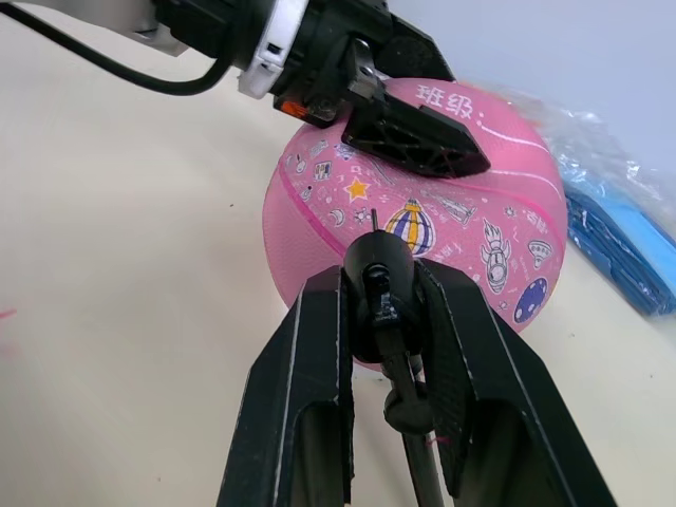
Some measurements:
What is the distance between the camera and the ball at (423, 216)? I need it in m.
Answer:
It's 0.173 m away.
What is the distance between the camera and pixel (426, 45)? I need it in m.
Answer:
It's 0.206 m away.
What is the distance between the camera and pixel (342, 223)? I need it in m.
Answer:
It's 0.176 m away.
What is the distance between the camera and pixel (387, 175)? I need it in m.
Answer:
It's 0.184 m away.
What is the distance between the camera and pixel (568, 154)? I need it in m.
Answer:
It's 0.526 m away.
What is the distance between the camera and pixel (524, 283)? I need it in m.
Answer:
It's 0.182 m away.
